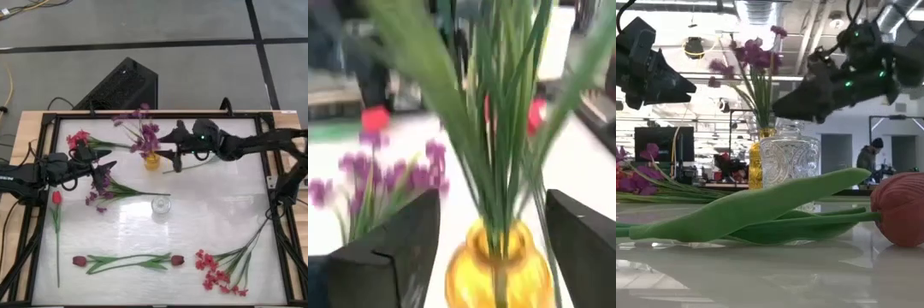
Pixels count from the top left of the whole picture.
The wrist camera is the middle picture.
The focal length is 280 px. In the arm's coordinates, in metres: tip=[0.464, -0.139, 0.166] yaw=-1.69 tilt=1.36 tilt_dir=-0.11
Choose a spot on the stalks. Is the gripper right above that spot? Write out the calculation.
Stalks: at (492, 171)
Spot straight below the gripper: (492, 281)
Error right in the picture ≈ 0.000 m
Error up in the picture ≈ 0.010 m
Picture right, in the arm's axes = (cos(yaw), sin(yaw)) = (cos(-1.69), sin(-1.69)) = (-0.119, -0.993)
Picture up, in the arm's axes = (-sin(yaw), cos(yaw)) = (0.993, -0.119)
Move = error right × picture right + error up × picture up = 0.000 × (-0.119, -0.993) + 0.010 × (0.993, -0.119) = (0.010, -0.001) m
Target = tip + move = (0.464, -0.139) + (0.010, -0.001) = (0.474, -0.140) m
Distance to move = √(0.010² + (-0.001)²) = 0.010 m
Lined up (within 0.02 m)? 0.010 < 0.02, so yes
